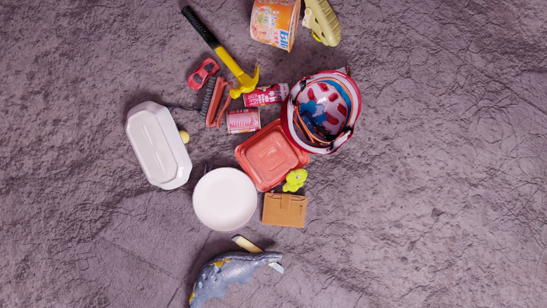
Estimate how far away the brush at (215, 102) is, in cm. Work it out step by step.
Opposite edges: (223, 77), (210, 127)
Actual span across the line of sight ≈ 14.7 cm
Span in the image = √((223 - 210)² + (127 - 77)²) = 52 px
Focal length ≈ 390 px
Depth = focal length · actual span / span in the image = 390 · 14.7 / 52 = 110.2 cm
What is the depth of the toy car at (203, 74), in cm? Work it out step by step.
Opposite edges: (215, 61), (189, 87)
Actual span across the line of sight ≈ 10.6 cm
Span in the image = √((215 - 189)² + (87 - 61)²) = 37 px
Depth = focal length · actual span / span in the image = 390 · 10.6 / 37 = 111.7 cm
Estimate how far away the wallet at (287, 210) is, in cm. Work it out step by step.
Opposite edges: (263, 207), (306, 211)
Actual span across the line of sight ≈ 13.0 cm
Span in the image = √((306 - 263)² + (211 - 207)²) = 43 px
Depth = focal length · actual span / span in the image = 390 · 13.0 / 43 = 117.9 cm
